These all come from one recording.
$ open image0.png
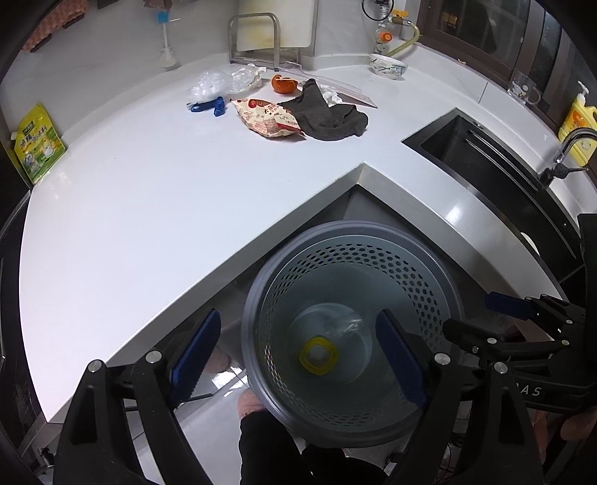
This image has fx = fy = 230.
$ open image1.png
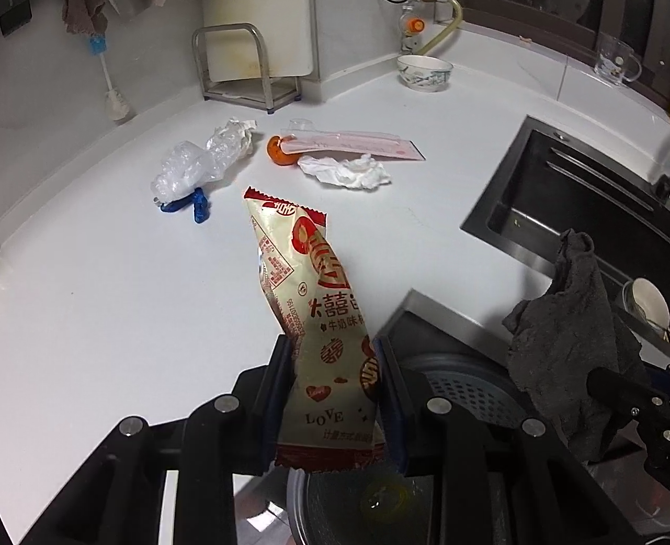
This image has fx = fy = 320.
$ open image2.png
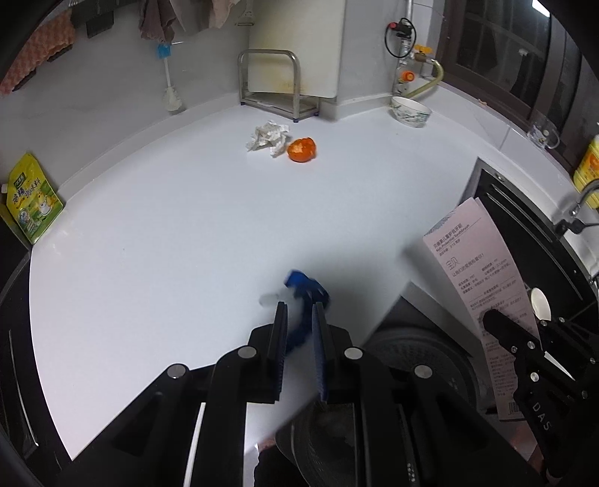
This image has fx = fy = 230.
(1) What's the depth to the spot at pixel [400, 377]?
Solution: 6.8 cm
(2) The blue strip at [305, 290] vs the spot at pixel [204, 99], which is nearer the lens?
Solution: the blue strip at [305, 290]
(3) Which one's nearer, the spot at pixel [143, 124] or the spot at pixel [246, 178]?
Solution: the spot at pixel [246, 178]
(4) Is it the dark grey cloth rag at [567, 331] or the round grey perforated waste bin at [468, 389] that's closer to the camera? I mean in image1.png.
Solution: the dark grey cloth rag
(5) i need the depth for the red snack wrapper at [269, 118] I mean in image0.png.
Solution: 24.3 cm
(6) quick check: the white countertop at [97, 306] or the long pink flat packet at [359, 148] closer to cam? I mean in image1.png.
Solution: the white countertop
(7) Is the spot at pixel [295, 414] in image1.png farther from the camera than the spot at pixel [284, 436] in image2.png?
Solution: no
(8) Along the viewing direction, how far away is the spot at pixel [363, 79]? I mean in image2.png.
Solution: 44.9 cm
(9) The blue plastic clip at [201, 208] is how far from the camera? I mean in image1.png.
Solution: 32.8 cm
